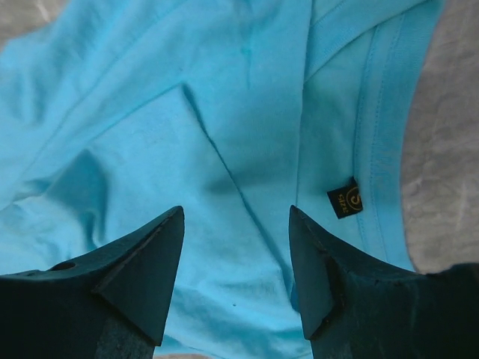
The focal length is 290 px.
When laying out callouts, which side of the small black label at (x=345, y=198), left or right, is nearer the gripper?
Left
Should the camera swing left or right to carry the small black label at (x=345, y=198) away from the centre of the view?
Left
